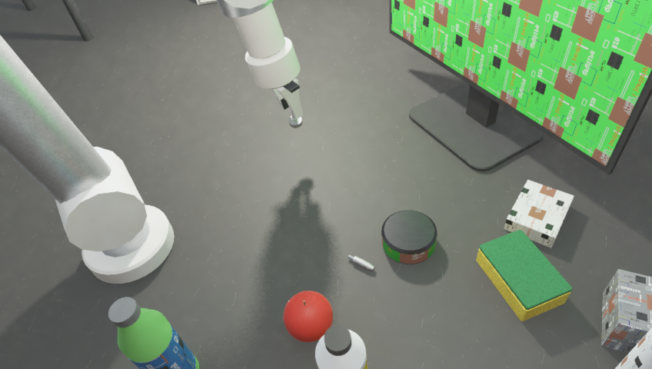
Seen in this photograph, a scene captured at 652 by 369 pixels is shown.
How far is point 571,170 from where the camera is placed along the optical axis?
805 millimetres

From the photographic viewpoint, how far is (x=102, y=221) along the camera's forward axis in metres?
0.652

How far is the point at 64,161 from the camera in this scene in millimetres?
589

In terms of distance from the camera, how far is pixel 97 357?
659mm

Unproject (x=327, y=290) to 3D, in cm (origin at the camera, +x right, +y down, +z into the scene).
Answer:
(0.3, 16.0, 69.3)

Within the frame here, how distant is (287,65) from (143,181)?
0.396 metres

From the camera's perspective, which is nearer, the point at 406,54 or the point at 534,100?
the point at 534,100

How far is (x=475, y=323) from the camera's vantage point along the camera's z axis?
2.082 feet

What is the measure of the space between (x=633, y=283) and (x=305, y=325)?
0.420 metres

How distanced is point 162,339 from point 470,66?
2.191 feet

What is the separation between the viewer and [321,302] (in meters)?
0.618

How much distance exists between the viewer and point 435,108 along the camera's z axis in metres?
0.944

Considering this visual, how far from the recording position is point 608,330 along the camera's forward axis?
58.1cm

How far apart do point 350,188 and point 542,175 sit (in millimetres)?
334

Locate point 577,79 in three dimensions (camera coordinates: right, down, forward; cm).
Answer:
(35.5, -14.8, 65.1)

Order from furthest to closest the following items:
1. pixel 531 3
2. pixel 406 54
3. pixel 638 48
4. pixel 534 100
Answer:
pixel 406 54 > pixel 534 100 > pixel 531 3 > pixel 638 48

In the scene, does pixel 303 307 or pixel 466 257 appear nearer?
pixel 303 307
